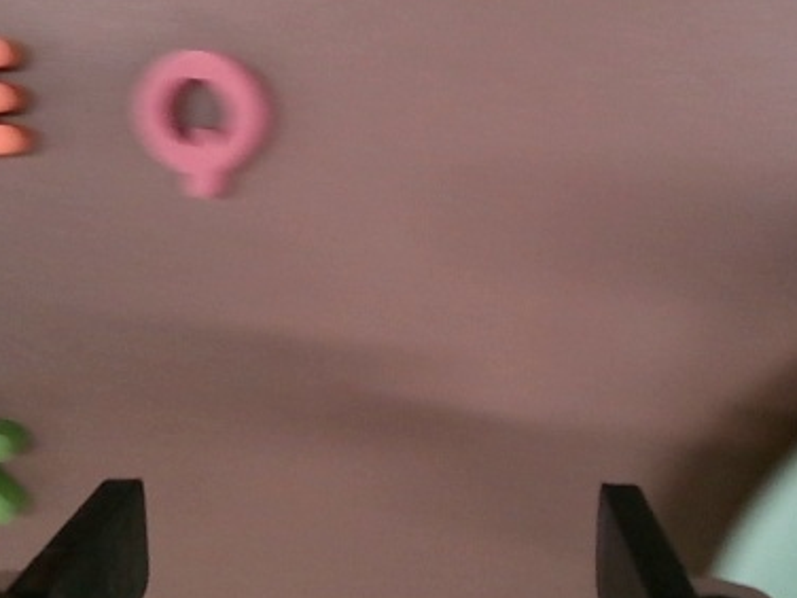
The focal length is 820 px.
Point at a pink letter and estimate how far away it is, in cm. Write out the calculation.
Position in the image: (206, 155)
Edge pixels: (152, 66), (246, 160)
Size in pixels = √((246 - 152)² + (160 - 66)²) = 133 px
Real size ≈ 3.5 cm
Distance = focal length × real size / size in pixels = 820 × 3.5 / 133 = 21.6 cm
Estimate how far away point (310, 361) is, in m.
0.237
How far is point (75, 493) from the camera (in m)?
0.249
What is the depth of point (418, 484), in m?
0.242
